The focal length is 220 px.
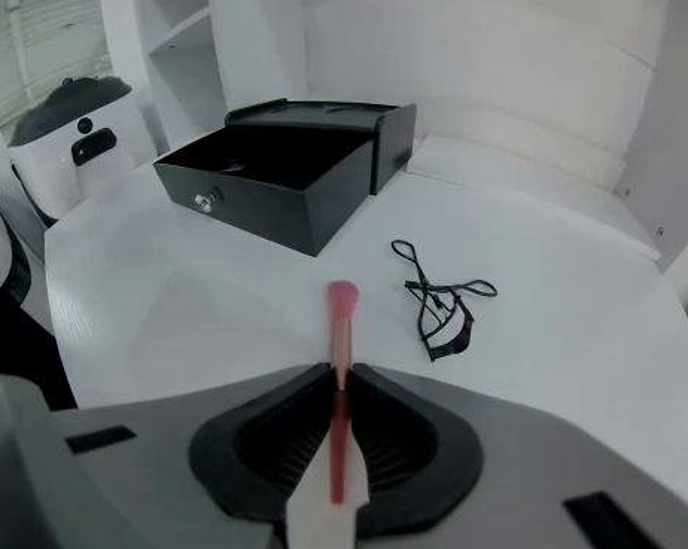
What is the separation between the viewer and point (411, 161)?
0.277 metres

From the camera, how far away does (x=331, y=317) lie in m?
0.139

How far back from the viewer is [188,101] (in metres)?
0.404

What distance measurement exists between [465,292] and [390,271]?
55 millimetres

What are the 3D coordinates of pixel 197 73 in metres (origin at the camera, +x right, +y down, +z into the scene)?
(-0.371, -0.498, 0.381)

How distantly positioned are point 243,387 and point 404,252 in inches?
5.85

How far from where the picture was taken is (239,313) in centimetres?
14.2

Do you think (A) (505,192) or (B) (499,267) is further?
(A) (505,192)

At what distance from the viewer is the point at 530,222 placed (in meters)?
0.203

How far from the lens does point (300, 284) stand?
0.515 feet

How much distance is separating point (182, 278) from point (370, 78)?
48.3 cm

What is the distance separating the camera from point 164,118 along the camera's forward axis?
1.243ft

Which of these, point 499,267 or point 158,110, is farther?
point 158,110

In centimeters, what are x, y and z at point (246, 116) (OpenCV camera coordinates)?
(-14.8, -23.7, 27.9)

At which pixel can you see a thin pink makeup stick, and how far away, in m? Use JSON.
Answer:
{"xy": [340, 317], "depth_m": 0.133}

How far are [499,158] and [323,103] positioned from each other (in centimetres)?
30.4

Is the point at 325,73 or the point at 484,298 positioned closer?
the point at 484,298

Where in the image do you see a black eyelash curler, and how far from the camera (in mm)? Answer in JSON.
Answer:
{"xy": [446, 305], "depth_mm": 141}

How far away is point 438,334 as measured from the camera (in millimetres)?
129
